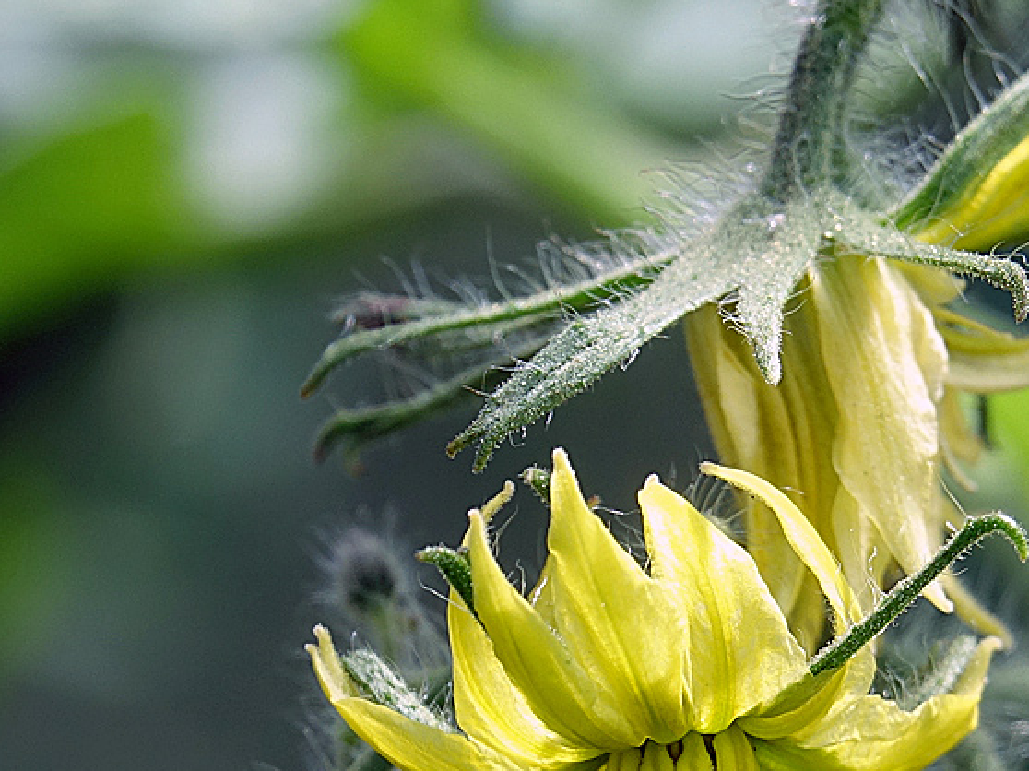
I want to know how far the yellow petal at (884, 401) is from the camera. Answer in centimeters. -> 10.9 cm
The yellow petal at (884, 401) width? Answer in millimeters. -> 4 mm
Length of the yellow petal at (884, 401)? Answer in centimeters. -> 1.1 cm
